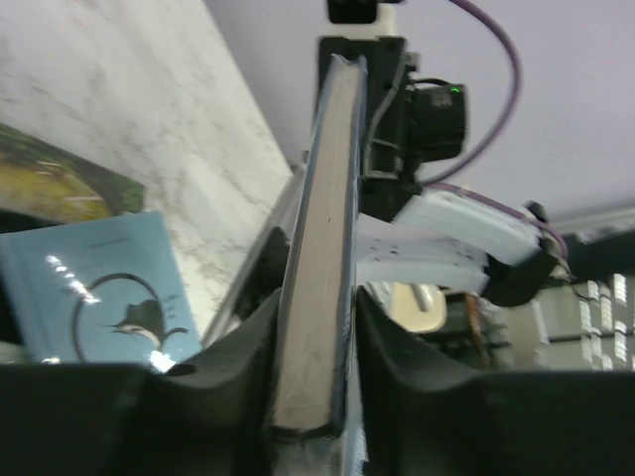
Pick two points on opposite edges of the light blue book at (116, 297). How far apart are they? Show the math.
True span ≈ 14.6 cm
Edge pixels: (14, 313), (182, 287)
Apparent span = √((182 - 14)² + (313 - 287)²) = 170 px
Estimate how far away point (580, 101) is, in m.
0.67
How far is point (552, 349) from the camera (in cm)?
408.7
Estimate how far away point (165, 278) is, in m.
0.37
